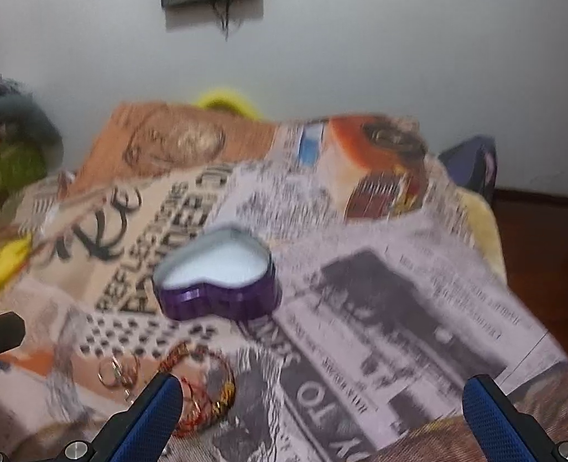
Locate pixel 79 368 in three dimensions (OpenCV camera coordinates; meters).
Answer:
(-0.156, 0.094, 0.207)

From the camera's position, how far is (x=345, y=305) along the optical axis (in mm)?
250

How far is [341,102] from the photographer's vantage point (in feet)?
4.607

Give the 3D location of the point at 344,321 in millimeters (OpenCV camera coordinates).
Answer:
(43, 64, 234)

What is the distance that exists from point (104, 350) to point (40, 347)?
56 mm

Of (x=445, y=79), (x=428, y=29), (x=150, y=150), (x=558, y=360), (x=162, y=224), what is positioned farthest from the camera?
(x=445, y=79)

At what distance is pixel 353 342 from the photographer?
0.215 meters

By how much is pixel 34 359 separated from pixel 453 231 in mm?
484

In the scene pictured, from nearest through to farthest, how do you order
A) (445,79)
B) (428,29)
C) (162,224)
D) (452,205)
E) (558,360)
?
(558,360) → (162,224) → (452,205) → (428,29) → (445,79)

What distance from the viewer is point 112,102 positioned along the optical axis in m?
1.405

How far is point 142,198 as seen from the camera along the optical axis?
1.383 ft

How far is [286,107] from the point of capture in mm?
1431

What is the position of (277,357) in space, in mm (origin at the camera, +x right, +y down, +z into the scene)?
(-5, 80, 209)

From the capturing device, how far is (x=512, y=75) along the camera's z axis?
1.232 m

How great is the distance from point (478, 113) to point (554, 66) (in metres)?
0.537

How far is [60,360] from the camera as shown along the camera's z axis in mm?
204

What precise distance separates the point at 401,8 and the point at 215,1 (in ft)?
2.473

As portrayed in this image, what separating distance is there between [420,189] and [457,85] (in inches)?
46.34

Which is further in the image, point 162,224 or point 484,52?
point 484,52

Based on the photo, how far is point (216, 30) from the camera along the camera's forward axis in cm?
124.6

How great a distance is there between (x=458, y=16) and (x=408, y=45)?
0.282m

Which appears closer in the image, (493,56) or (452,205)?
(452,205)

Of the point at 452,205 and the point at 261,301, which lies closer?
the point at 261,301
